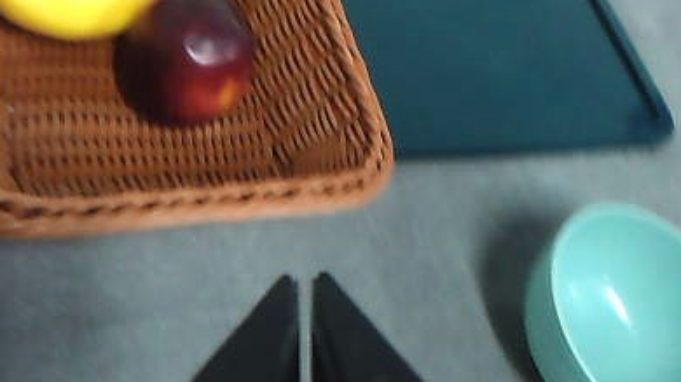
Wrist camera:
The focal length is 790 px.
my fingertips and the plum located at <192, 51>: how far apart?
(1) 84.9 cm (2) 44.8 cm (3) 23.7 cm
(3) 23.7 cm
